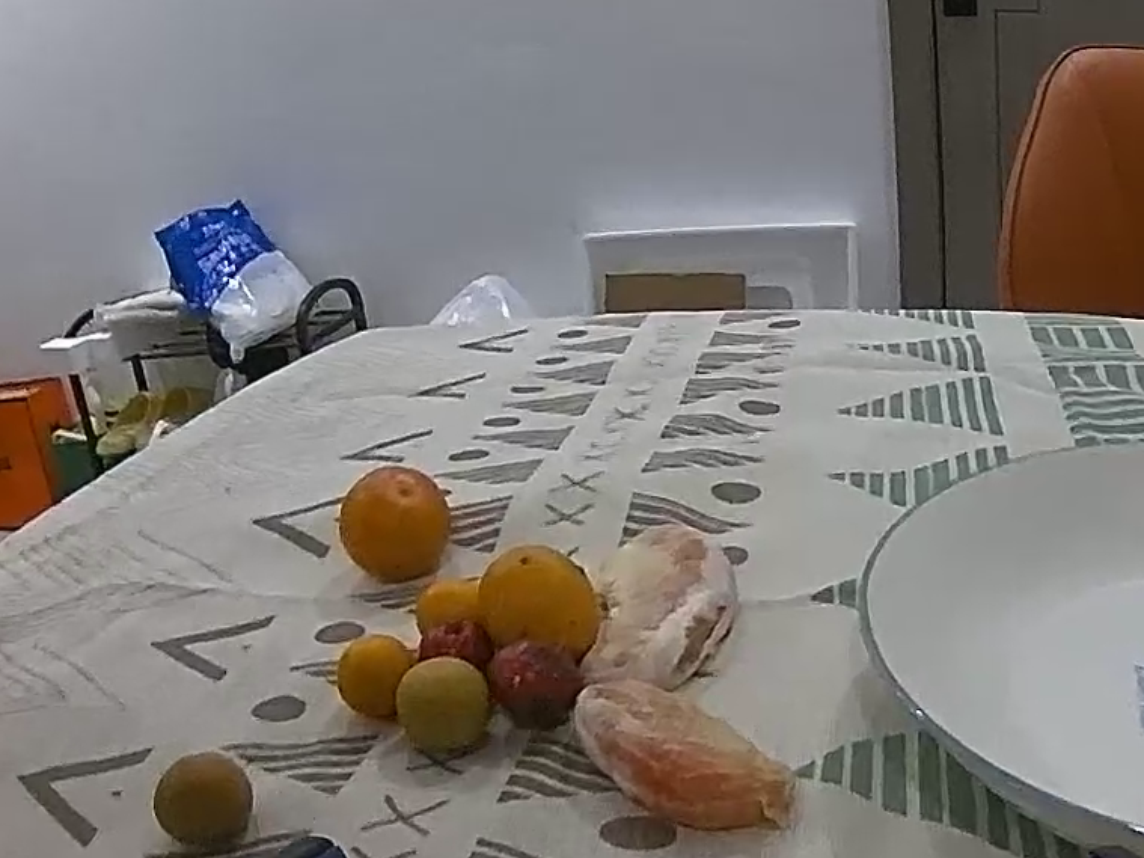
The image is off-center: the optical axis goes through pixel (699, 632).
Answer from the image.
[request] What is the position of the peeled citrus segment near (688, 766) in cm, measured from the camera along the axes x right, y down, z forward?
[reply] (-0.4, 4.5, 27.0)
